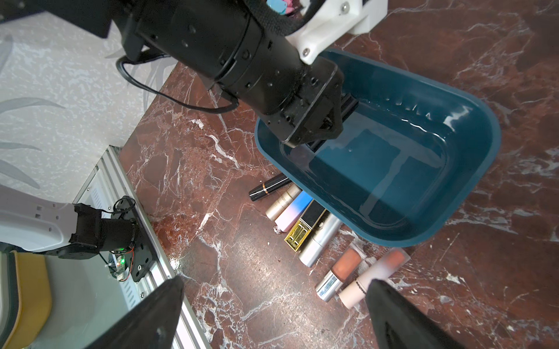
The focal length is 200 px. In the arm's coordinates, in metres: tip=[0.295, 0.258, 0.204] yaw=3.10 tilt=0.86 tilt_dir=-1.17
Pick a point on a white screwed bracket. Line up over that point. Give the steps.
White screwed bracket: at (342, 16)
Where the gripper would land: (337, 256)
Gap right in the picture ≈ 0.043 m
Gap up in the picture ≈ 0.179 m
Picture right, in the arm's axes = (cos(yaw), sin(yaw)) = (cos(3.10), sin(3.10)) = (-0.999, 0.042)
Picture up, in the arm's axes = (-sin(yaw), cos(yaw)) = (-0.042, -0.999)
Move = gap right * picture right + gap up * picture up = 0.043 * (-0.999, 0.042) + 0.179 * (-0.042, -0.999) = (-0.050, -0.177) m
New position = tip + move = (0.295, 0.258) + (-0.050, -0.177) = (0.245, 0.081) m
Length of the move = sqrt((-0.050)^2 + (-0.177)^2) = 0.184 m
Lined up before the move (within 0.02 m)? 0.184 >= 0.02, so no
